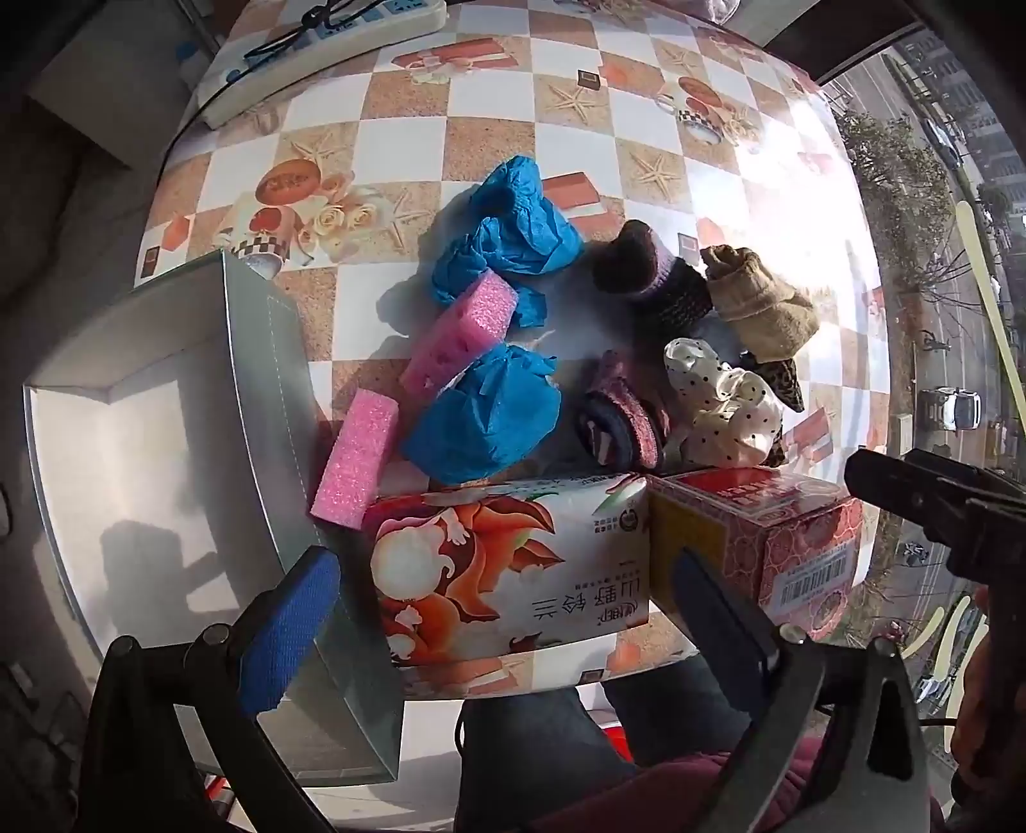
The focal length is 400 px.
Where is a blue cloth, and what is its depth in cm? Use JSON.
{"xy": [486, 423], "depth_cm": 15.9}
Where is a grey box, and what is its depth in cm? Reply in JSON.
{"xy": [172, 418], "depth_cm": 20.9}
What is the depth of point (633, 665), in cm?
27.4
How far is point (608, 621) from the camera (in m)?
0.200
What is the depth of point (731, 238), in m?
0.258
